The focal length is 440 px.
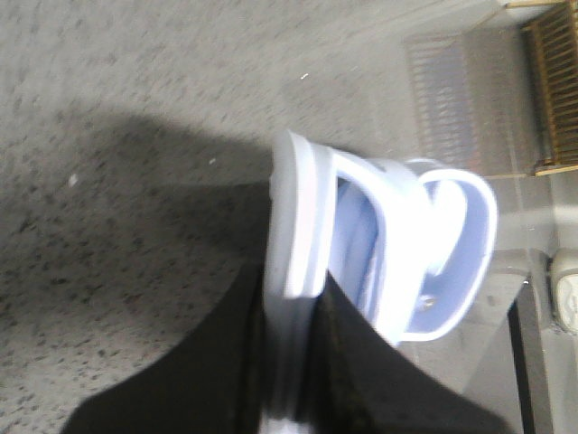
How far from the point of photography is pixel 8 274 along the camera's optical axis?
0.509 feet

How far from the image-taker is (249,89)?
27.4cm

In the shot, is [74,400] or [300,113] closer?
[74,400]

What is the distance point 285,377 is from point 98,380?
0.104 m

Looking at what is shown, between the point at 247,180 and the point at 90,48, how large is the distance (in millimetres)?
107

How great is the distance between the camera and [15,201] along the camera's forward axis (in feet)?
0.524

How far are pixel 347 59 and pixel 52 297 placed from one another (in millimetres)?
305

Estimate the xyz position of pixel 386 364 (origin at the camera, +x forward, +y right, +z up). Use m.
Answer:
(0.075, 0.016, -0.028)

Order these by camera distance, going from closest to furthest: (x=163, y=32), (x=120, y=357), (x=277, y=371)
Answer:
(x=277, y=371)
(x=120, y=357)
(x=163, y=32)

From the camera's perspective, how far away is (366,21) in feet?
1.420

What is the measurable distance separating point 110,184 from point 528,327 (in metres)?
1.077

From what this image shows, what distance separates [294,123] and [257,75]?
0.044 metres

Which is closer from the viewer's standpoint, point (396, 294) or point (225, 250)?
point (396, 294)

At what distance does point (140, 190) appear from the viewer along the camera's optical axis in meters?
0.201

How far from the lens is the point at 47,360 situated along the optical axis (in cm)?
16.1

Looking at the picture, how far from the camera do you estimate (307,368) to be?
0.345 feet

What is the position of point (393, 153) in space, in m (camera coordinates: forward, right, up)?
(0.446, 0.104, 0.044)

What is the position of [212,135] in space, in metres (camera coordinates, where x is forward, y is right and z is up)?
(0.243, -0.042, 0.034)

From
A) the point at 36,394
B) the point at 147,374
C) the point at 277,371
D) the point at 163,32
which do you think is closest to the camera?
the point at 147,374

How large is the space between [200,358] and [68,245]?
123 millimetres

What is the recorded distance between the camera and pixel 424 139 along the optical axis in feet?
1.739

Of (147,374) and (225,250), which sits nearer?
(147,374)

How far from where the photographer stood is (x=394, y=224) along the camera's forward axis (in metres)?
0.163
